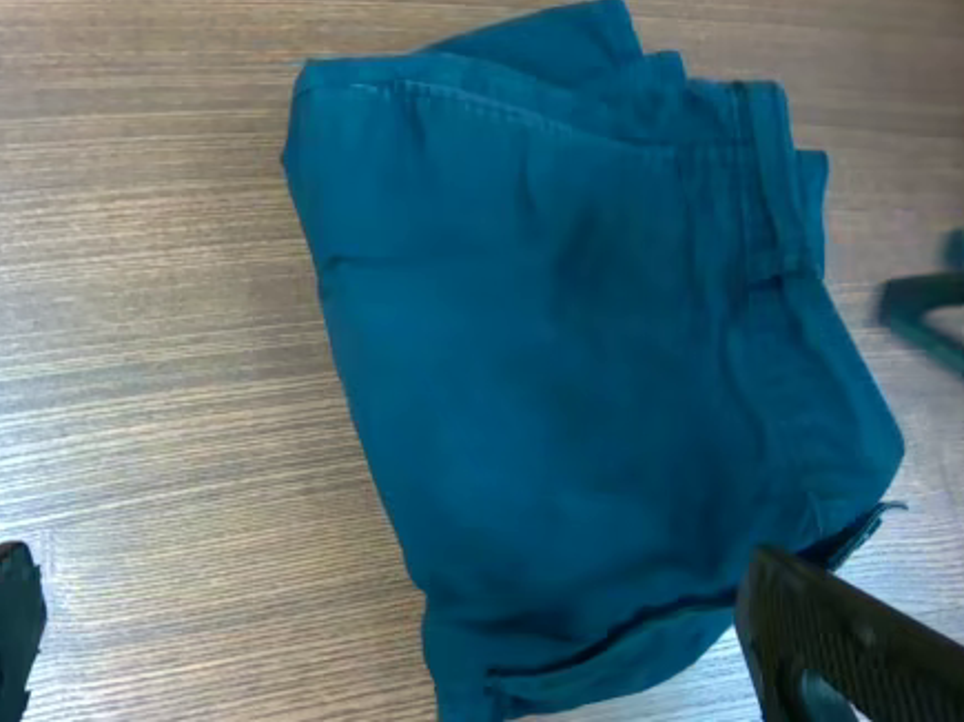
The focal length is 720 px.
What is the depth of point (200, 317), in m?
0.33
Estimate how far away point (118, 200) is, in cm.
33.2
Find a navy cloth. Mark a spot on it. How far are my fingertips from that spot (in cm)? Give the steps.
Where the fingertips would meet: pixel (388, 578), depth ≈ 9.5 cm
Navy cloth: pixel (623, 419), depth ≈ 31.1 cm
Forward = object depth − fingertip depth = 31.1 − 9.5 = 21.6 cm
Right of the fingertips ≈ 9.9 cm
Down from the fingertips ≈ 0.8 cm
Distance = √(forward² + right² + down²) = √(21.6² + 9.9² + 0.8²) = 23.8 cm
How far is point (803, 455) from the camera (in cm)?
32.0
